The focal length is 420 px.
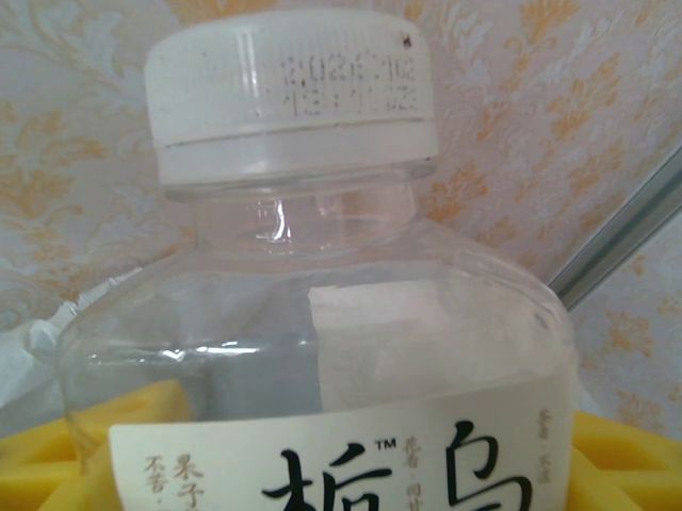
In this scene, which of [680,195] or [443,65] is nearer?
[443,65]

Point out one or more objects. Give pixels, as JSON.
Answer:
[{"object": "white-capped bottle", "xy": [309, 319]}]

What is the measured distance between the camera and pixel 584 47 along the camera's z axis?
20.8 centimetres

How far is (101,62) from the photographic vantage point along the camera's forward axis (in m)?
0.12

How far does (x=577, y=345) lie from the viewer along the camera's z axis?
1.694 ft

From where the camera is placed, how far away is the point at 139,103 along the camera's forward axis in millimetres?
137

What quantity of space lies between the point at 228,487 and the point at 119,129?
129 millimetres

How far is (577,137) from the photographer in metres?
0.27

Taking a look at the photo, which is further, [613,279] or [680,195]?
[613,279]

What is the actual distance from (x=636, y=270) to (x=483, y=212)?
0.856 ft

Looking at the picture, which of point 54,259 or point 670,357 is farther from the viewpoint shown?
point 670,357

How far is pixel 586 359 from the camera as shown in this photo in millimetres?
510

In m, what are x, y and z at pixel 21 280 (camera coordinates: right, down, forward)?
(-0.128, 0.010, 0.169)

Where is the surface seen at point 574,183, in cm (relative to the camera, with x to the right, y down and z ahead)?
(18.6, -5.7, 32.3)

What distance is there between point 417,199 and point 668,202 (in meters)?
0.29

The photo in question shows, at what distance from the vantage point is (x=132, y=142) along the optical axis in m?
0.14

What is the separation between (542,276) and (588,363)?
0.465ft

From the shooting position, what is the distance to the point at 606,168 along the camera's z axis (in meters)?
0.33
